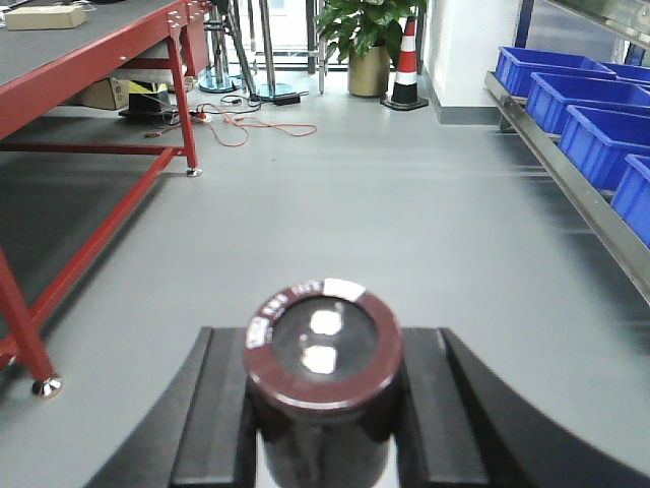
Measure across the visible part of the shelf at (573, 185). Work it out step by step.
Real span ~ 8.6 cm
Endpoints: (563, 193), (584, 177)
Apparent span = sqrt((584 - 563)**2 + (193 - 177)**2) = 26 px
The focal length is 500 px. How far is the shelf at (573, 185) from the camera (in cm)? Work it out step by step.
Depth = focal length * real span / apparent span = 500 * 8.6 / 26 = 165.4 cm
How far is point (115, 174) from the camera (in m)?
2.586
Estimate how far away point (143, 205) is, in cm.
230.5
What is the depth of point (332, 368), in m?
0.095
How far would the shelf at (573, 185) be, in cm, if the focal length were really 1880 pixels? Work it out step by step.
Depth = focal length * real span / apparent span = 1880 * 8.6 / 26 = 621.8 cm
